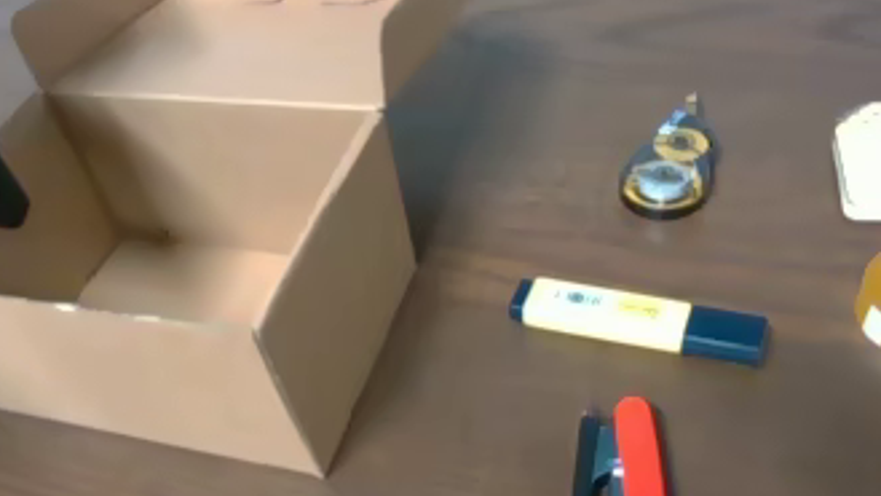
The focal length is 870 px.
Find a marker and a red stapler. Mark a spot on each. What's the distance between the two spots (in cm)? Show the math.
Marker: at (558, 306), depth ≈ 40.9 cm
Red stapler: at (617, 462), depth ≈ 34.6 cm
Difference across the image ≈ 6.7 cm
Depth difference = 40.9 - 34.6 = 6.3 cm
Straight-line distance = sqrt(difference across the image^2 + depth difference^2) = sqrt(6.7^2 + 6.3^2) = 9.2 cm
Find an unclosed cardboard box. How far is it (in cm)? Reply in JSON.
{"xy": [226, 191], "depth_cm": 45.7}
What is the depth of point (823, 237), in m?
0.428
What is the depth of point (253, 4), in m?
0.497
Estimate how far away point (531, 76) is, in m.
0.552
